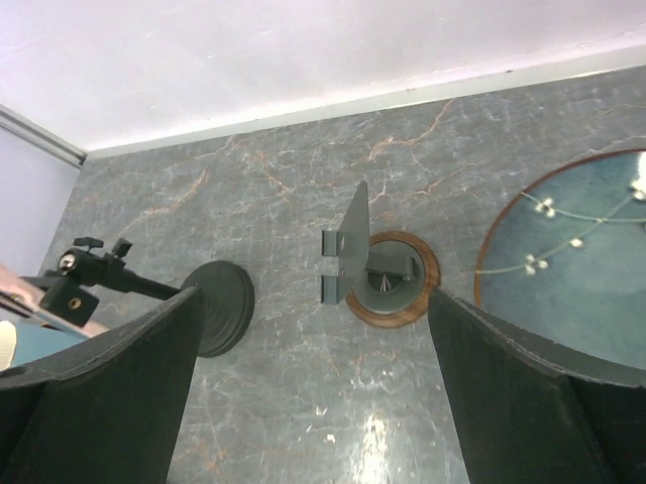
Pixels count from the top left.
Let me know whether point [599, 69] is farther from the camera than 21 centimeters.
yes

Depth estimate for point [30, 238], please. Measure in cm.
72.7 centimeters

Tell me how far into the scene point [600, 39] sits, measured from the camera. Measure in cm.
35.8 centimeters

